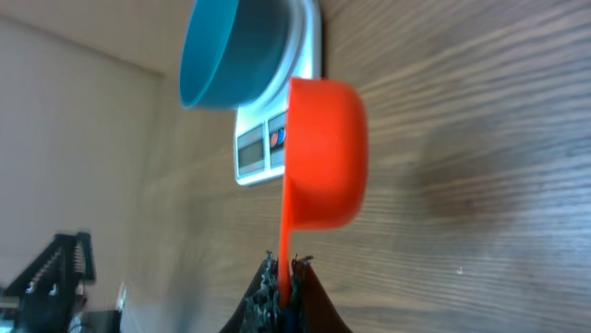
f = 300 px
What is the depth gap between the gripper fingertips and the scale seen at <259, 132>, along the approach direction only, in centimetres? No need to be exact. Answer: Approximately 25 cm.
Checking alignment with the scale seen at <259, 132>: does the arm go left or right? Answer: Left.
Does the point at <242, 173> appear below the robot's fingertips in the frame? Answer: No.
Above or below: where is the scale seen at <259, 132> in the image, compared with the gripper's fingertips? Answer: Above.
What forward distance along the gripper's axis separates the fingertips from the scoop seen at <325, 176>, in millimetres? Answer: Approximately 7 mm.
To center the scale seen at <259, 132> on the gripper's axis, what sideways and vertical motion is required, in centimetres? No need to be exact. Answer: Left by 4 cm; down by 4 cm.
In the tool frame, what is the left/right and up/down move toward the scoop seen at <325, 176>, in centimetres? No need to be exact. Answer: Right by 1 cm; up by 3 cm.
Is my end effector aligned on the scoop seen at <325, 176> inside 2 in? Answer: Yes.
